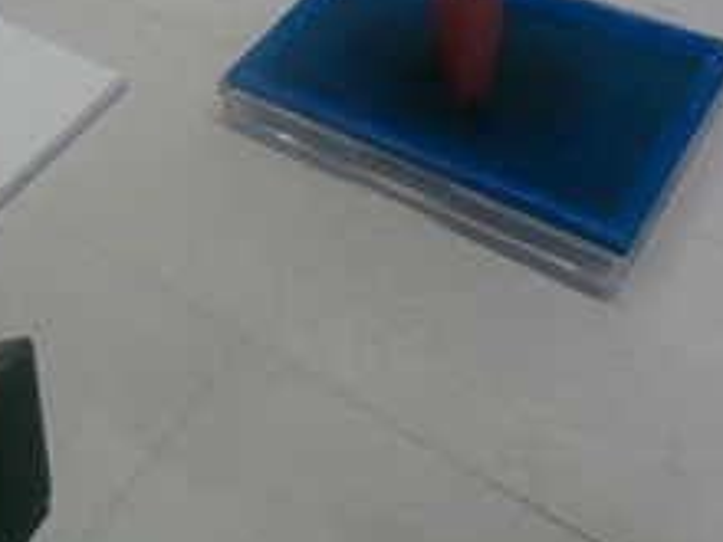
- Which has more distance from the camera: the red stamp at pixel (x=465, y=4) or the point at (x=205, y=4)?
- The point at (x=205, y=4)
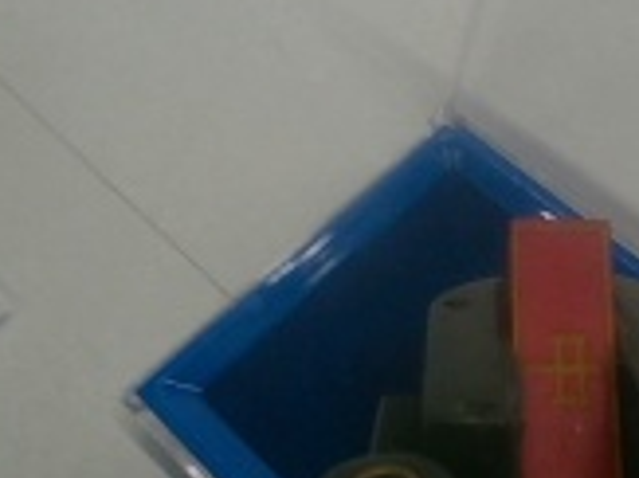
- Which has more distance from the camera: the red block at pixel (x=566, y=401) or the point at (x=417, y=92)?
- The point at (x=417, y=92)
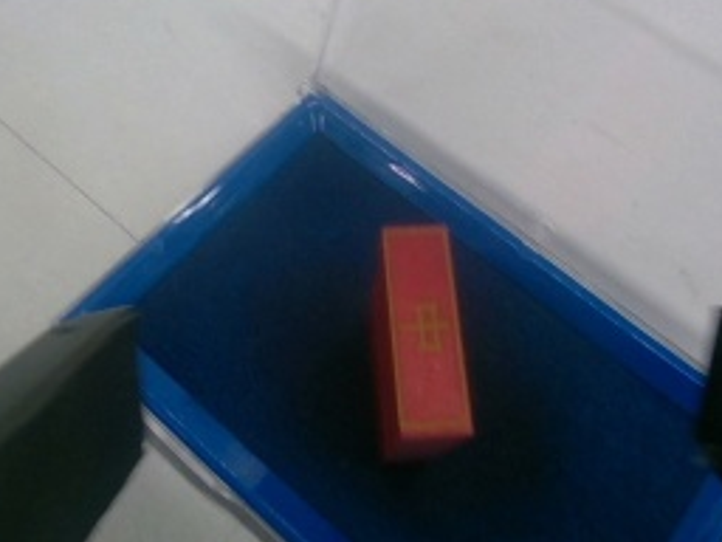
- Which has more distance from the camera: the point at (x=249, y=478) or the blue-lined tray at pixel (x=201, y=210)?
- The blue-lined tray at pixel (x=201, y=210)
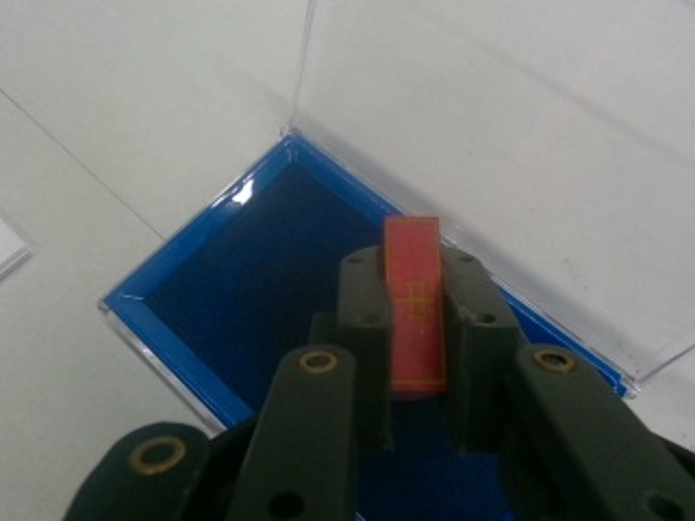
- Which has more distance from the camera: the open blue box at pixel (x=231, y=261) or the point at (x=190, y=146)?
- The point at (x=190, y=146)
